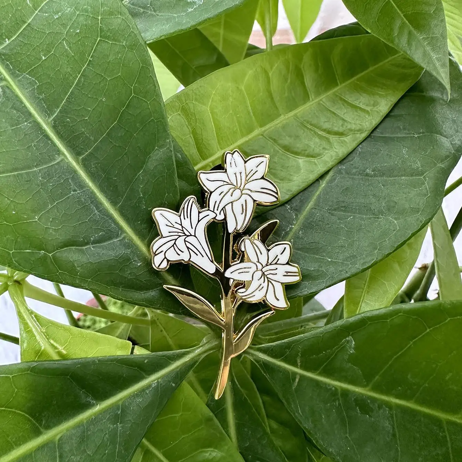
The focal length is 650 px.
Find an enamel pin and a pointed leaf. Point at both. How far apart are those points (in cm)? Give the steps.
Enamel pin: at (239, 257), depth ≈ 13.7 cm
Pointed leaf: at (297, 113), depth ≈ 14.0 cm
Gap across the image ≈ 3.3 cm
Depth gap = 14.0 - 13.7 = 0.3 cm
Distance = √(gap across the image² + depth gap²) = √(3.3² + 0.3²) = 3.3 cm
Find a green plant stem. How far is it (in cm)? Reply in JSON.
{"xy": [80, 307], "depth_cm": 16.6}
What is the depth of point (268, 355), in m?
0.138
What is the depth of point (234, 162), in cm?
13.2
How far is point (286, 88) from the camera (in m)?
0.140
